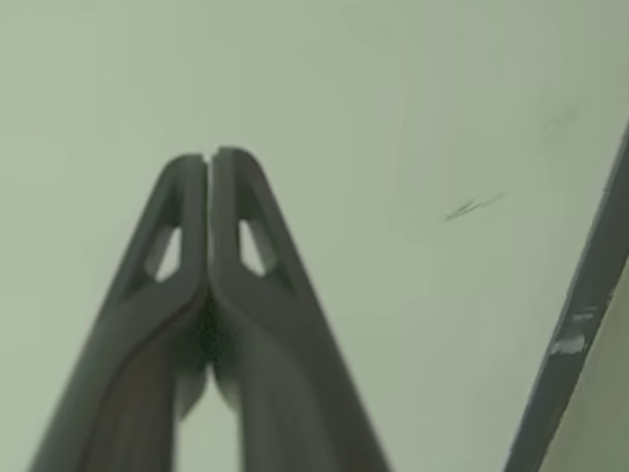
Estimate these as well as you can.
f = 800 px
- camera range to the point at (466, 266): 80 cm.
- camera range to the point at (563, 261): 82 cm.
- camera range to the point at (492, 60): 64 cm.
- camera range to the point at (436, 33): 61 cm.
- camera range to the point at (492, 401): 95 cm.
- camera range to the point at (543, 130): 70 cm.
